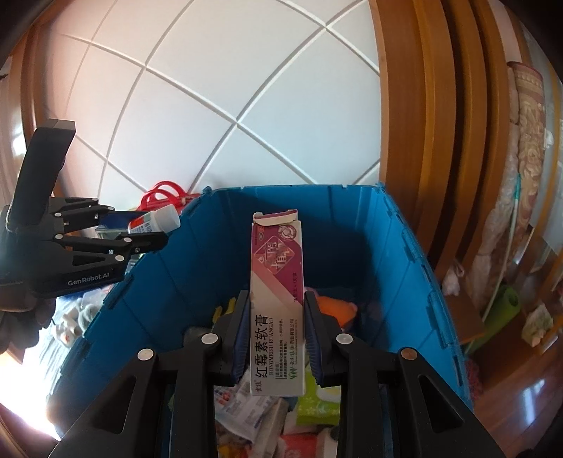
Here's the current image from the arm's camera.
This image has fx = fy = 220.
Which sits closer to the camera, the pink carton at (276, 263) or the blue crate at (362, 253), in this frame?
Of the blue crate at (362, 253) and the pink carton at (276, 263), the one nearer the lens is the pink carton.

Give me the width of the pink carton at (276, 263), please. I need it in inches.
From the image, the width of the pink carton at (276, 263) is estimated at 1.1 inches.

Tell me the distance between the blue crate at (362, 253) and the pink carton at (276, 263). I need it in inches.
Taking depth into account, the blue crate at (362, 253) and the pink carton at (276, 263) are 16.1 inches apart.

